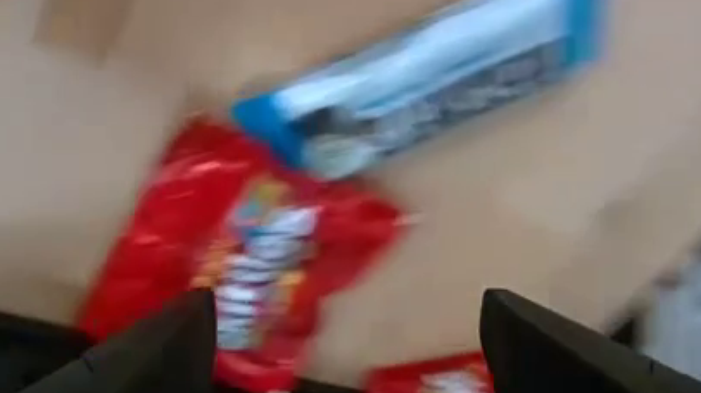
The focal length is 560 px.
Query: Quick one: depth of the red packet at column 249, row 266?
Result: 15.8 centimeters
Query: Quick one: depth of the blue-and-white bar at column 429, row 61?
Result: 13.6 centimeters
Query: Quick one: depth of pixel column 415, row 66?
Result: 13.6 centimeters
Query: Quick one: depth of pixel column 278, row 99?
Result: 13.5 centimeters
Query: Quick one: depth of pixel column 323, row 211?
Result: 15.5 centimeters
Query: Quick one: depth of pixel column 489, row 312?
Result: 10.3 centimeters
